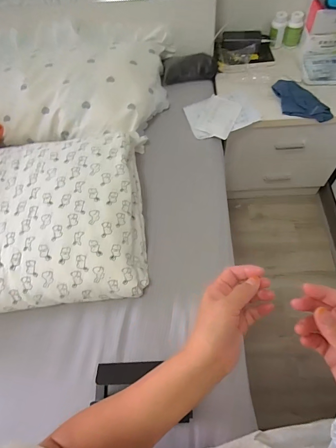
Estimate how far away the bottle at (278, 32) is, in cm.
99.9
